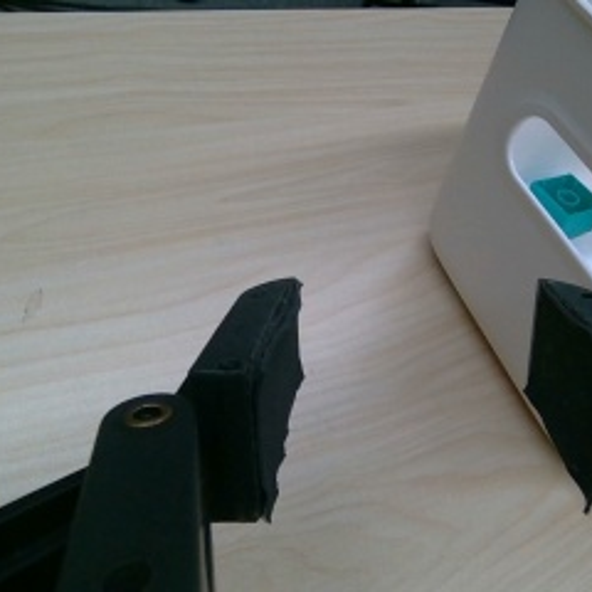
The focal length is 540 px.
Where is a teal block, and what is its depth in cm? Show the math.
Location: (571, 203)
Endpoints: (552, 179), (591, 227)
Size in pixels = √((591 − 552)² + (227 − 179)²) = 62 px
Actual size ≈ 3.6 cm
Depth = focal length × actual size ÷ size in pixels = 540 × 3.6 ÷ 62 = 31.4 cm
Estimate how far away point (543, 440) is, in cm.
24.4
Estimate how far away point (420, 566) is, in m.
0.203
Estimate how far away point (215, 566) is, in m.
0.188
